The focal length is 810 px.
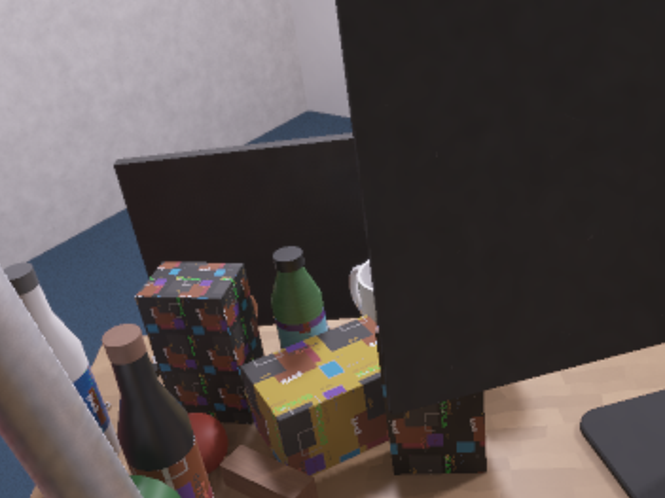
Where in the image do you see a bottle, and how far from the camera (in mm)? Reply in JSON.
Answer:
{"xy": [161, 438], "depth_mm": 638}

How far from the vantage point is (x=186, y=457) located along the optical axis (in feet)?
2.163

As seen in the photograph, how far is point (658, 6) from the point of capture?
514mm

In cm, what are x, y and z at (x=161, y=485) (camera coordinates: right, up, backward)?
(-13.4, -18.6, -62.2)

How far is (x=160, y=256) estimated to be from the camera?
4.079 feet

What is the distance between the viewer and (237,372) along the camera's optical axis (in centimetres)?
81.8

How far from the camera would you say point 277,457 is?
79.5cm

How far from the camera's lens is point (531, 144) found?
538mm

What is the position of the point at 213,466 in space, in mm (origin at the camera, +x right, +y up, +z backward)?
(-117, -214, -778)

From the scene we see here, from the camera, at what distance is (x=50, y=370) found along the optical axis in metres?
0.519

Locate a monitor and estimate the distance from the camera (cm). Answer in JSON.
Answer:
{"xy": [643, 139], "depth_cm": 55.6}

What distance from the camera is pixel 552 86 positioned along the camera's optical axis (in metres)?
0.522

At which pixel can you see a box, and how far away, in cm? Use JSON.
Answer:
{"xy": [203, 336], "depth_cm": 80.4}
